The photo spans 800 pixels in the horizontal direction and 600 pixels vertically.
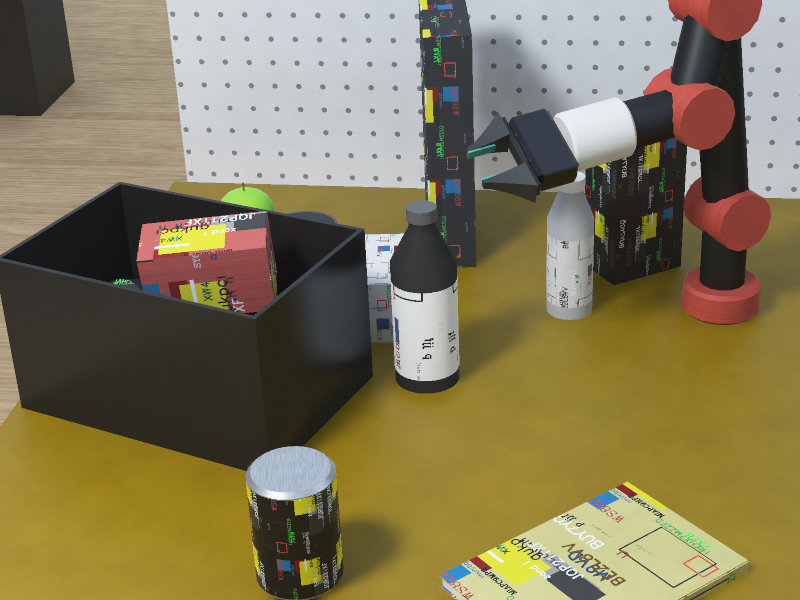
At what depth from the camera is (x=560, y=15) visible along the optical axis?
1.926 meters

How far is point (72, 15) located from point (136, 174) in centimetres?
153.6

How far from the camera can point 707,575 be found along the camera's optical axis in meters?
1.234

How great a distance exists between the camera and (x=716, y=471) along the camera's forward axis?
1.383m

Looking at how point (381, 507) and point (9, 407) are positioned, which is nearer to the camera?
point (381, 507)

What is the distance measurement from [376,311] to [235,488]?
29.4cm

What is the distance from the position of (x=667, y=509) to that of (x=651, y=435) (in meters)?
0.135

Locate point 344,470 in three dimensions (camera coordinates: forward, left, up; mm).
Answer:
(1409, 52, -160)

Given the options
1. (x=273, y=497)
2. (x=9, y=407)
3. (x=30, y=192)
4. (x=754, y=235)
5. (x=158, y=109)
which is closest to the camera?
(x=273, y=497)

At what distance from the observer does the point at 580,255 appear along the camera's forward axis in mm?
1610

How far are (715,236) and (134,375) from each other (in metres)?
0.619

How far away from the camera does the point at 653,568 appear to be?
1245mm

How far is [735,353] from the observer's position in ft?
5.146

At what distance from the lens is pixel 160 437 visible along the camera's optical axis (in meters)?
1.451

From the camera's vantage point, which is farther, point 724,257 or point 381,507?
point 724,257

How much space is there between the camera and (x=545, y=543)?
1.281m

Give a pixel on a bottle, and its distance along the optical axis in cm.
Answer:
(424, 305), 147.5 cm

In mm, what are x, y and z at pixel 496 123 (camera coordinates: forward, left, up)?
(1463, -94, 172)
